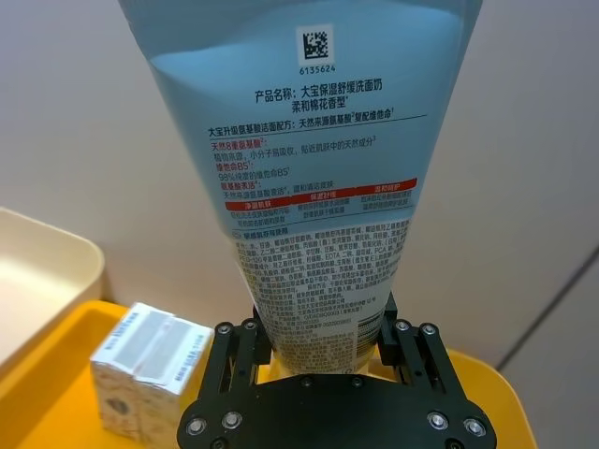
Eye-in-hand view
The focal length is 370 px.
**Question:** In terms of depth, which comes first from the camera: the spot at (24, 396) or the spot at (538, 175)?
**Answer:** spot at (538, 175)

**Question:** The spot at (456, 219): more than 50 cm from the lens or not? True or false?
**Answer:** False

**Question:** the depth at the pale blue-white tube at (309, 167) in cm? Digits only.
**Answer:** 9.1

